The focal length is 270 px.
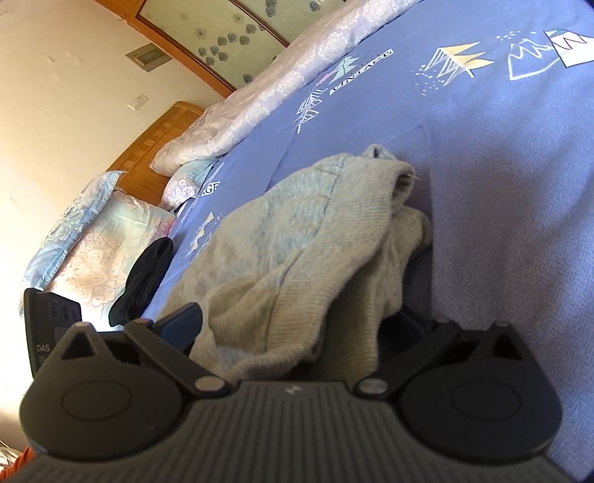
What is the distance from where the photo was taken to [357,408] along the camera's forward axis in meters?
0.05

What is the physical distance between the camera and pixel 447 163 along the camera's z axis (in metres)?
0.17

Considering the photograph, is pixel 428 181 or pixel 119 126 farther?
pixel 119 126

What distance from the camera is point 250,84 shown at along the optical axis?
1.45m

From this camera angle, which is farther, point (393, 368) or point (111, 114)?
point (111, 114)

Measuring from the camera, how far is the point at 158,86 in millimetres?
1706

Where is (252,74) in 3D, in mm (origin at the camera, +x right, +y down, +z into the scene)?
(-332, -1371, 2018)

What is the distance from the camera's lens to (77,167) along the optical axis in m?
1.17

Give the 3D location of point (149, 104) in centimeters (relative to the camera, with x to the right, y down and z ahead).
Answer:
(-100.5, -95.0, 161.0)

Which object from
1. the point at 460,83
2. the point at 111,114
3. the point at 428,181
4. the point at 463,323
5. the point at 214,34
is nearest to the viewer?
the point at 463,323

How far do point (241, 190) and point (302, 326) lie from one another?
0.48 metres

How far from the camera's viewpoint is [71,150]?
115.2cm

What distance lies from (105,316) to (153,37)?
234.6cm

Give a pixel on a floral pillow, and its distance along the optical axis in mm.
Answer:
[85,253], 757 mm

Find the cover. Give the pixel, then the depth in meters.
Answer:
(519, 185), 0.113 meters

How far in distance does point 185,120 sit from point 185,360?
6.326ft

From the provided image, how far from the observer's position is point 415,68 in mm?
295

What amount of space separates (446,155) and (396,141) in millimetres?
68

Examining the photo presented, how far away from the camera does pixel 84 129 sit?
4.042 ft
